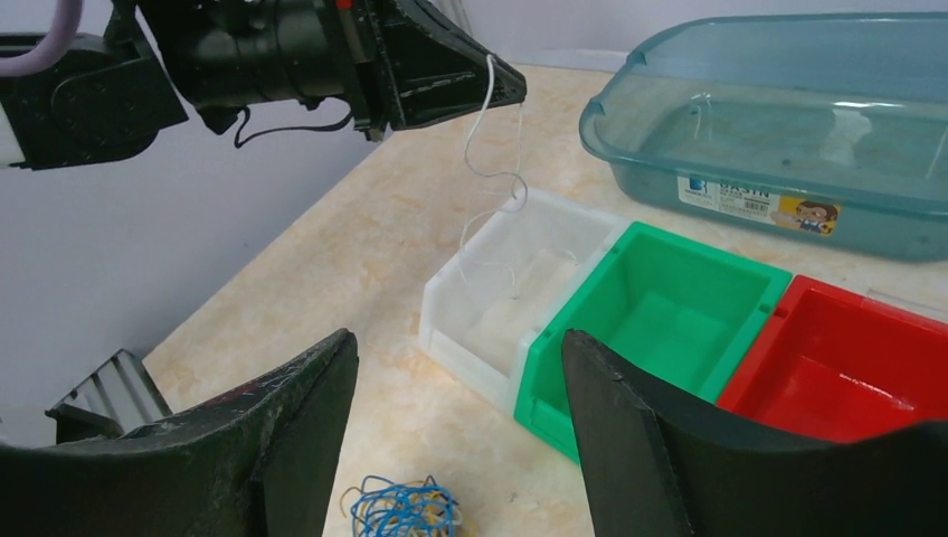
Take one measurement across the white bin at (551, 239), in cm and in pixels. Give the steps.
Physical size ~ 18.3 cm
Edge pixels: (453, 374), (562, 198)
Size in the image = sqrt((562 - 453)**2 + (374 - 198)**2) = 207 px
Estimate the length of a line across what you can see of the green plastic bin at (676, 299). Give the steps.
Physical size ~ 11.9 cm
Edge pixels: (579, 289), (717, 396)
Size in the image = sqrt((717 - 579)**2 + (396 - 289)**2) = 175 px
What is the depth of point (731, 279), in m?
0.35
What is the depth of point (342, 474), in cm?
42.3
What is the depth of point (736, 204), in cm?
41.6
